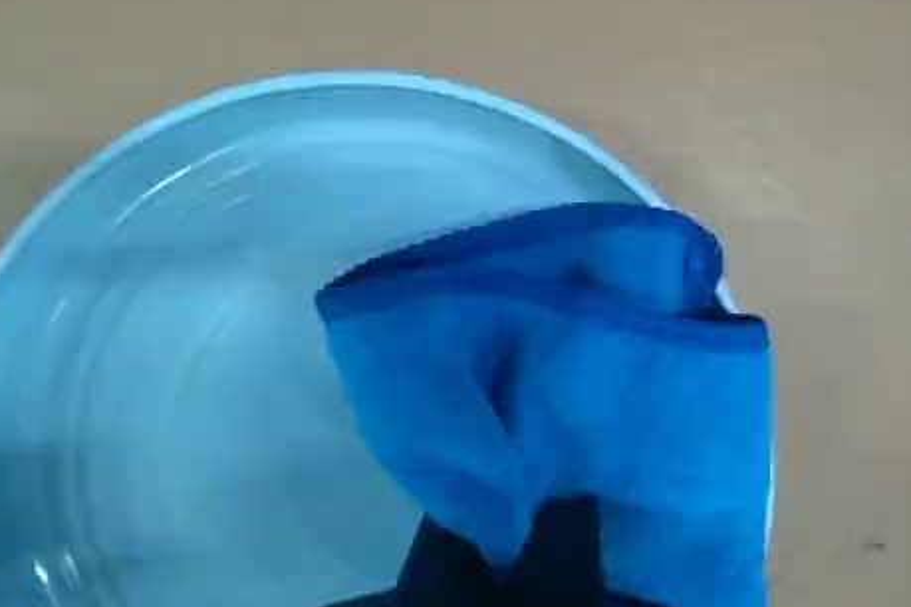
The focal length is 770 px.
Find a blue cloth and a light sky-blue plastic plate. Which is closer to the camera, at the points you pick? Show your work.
Blue cloth: pixel (536, 358), depth ≈ 14.1 cm
Light sky-blue plastic plate: pixel (155, 473), depth ≈ 19.8 cm
Comparison: 14.1 < 19.8
Closer: blue cloth
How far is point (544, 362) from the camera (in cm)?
14.1
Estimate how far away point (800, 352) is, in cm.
21.2
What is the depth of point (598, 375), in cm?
14.2
